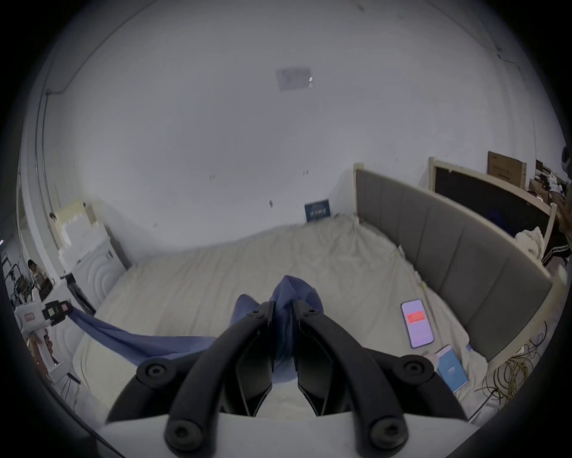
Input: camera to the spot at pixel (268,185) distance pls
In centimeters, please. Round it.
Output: About 108 cm
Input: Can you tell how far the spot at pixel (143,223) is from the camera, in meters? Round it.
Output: About 1.11 m
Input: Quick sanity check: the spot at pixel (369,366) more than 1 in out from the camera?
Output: Yep
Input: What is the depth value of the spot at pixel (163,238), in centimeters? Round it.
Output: About 118 cm
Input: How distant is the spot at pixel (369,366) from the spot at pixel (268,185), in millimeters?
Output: About 1104 mm
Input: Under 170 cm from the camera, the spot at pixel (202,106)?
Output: Yep
